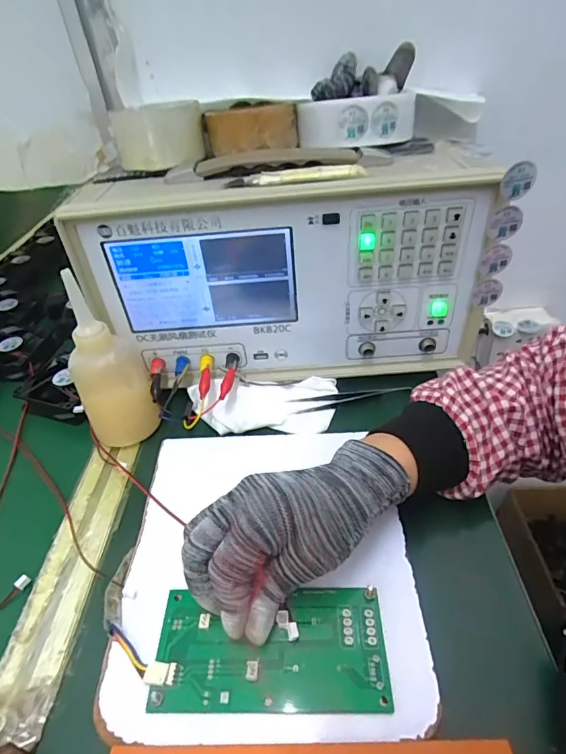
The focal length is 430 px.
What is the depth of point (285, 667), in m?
0.250
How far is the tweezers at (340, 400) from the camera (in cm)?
42.6
